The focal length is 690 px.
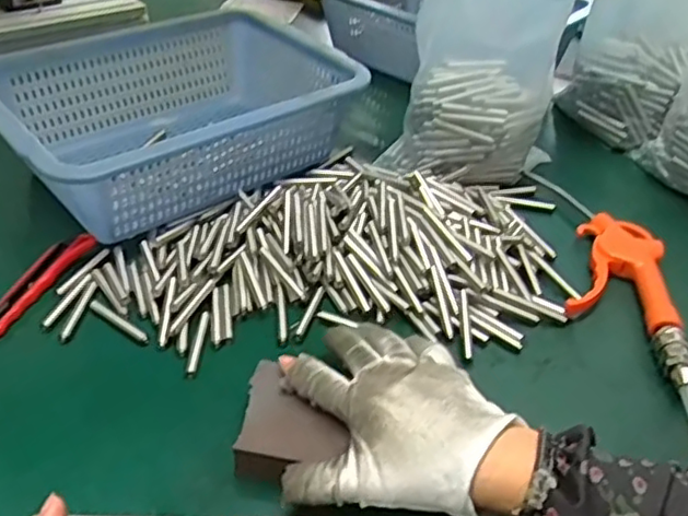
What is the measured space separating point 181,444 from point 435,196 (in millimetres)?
301

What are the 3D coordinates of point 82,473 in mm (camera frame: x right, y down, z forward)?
(-154, 128, 414)

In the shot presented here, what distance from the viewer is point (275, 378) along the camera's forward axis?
43.1 centimetres

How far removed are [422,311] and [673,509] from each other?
0.762ft

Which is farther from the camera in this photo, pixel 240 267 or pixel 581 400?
pixel 240 267

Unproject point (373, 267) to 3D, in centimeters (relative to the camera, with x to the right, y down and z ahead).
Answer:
(2.3, 0.7, 53.7)

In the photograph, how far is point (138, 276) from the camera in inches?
21.30

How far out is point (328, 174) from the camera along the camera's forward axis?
26.19 inches

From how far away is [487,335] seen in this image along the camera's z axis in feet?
1.640

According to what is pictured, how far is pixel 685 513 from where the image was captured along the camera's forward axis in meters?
0.316

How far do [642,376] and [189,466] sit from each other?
1.034ft

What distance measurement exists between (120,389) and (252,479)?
121mm

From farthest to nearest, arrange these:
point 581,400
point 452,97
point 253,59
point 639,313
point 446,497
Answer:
point 253,59
point 452,97
point 639,313
point 581,400
point 446,497

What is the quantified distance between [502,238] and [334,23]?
44.1 cm

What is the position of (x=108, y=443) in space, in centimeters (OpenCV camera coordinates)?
(-14.5, 11.4, 43.1)

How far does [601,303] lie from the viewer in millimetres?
542

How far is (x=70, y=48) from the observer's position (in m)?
0.676

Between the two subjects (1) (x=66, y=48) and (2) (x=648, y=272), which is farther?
(1) (x=66, y=48)

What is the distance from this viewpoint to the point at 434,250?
1.777 ft

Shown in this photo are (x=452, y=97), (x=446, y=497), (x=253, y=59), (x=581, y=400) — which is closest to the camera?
(x=446, y=497)

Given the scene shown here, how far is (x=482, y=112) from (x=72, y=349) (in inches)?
15.32

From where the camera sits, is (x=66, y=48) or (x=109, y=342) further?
(x=66, y=48)

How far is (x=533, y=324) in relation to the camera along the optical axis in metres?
0.517
